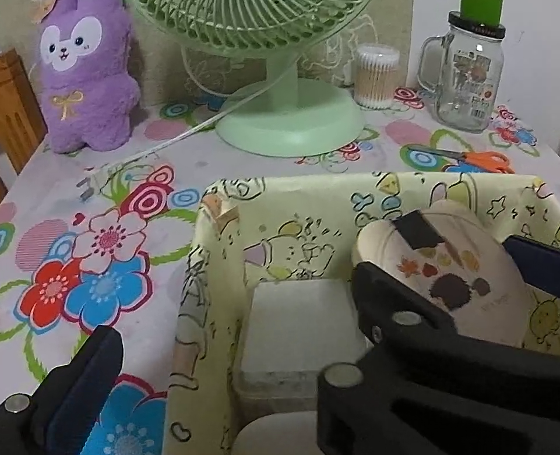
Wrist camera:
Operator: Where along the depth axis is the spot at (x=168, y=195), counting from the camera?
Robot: 32.2 centimetres or so.
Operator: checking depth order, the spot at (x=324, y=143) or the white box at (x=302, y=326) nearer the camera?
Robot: The white box at (x=302, y=326) is nearer.
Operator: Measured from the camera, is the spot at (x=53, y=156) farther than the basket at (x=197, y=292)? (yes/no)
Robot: yes
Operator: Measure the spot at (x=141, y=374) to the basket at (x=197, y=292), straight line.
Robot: roughly 11.3 centimetres
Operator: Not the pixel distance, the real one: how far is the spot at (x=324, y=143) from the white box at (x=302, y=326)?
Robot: About 24.1 centimetres.
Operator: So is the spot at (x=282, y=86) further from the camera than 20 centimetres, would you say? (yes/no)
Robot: yes
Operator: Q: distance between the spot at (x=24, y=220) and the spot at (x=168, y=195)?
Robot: I get 16.5 centimetres.
